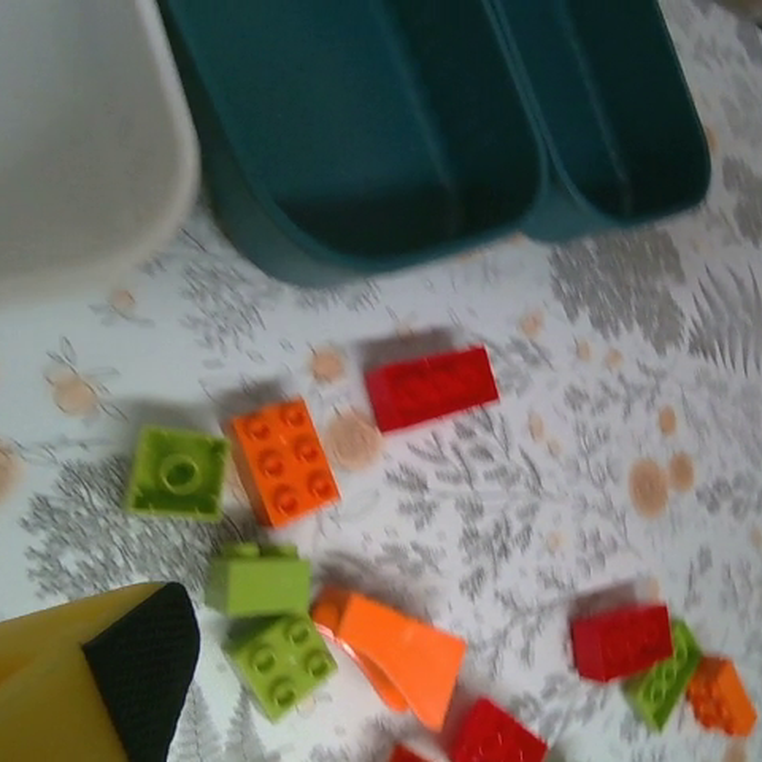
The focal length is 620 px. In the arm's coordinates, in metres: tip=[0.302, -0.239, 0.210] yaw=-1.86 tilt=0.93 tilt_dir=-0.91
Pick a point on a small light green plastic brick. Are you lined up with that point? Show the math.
Small light green plastic brick: pixel (177, 480)
Going straight down, the gripper lands at: (180, 574)
Offset right in the picture: about -0.009 m
Offset up in the picture: about 0.035 m
Picture right, in the arm's axes = (cos(yaw), sin(yaw)) = (cos(-1.86), sin(-1.86)) = (-0.285, -0.958)
Picture up, in the arm's axes = (-sin(yaw), cos(yaw)) = (0.958, -0.285)
Move = offset right * picture right + offset up * picture up = -0.009 * (-0.285, -0.958) + 0.035 * (0.958, -0.285) = (0.036, -0.001) m
New position = tip + move = (0.302, -0.239) + (0.036, -0.001) = (0.338, -0.240) m
Length of the move = sqrt(0.036^2 + (-0.001)^2) = 0.036 m
Lined up (within 0.02 m)? 0.036 >= 0.02, so no
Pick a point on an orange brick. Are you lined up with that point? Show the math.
Orange brick: pixel (286, 477)
Going straight down, the gripper lands at: (180, 574)
Offset right in the picture: about 0.032 m
Offset up in the picture: about 0.039 m
Picture right, in the arm's axes = (cos(yaw), sin(yaw)) = (cos(-1.86), sin(-1.86)) = (-0.285, -0.958)
Picture up, in the arm's axes = (-sin(yaw), cos(yaw)) = (0.958, -0.285)
Move = offset right * picture right + offset up * picture up = 0.032 * (-0.285, -0.958) + 0.039 * (0.958, -0.285) = (0.028, -0.042) m
New position = tip + move = (0.302, -0.239) + (0.028, -0.042) = (0.330, -0.281) m
Length of the move = sqrt(0.028^2 + (-0.042)^2) = 0.050 m
Lined up (within 0.02 m)? 0.050 >= 0.02, so no
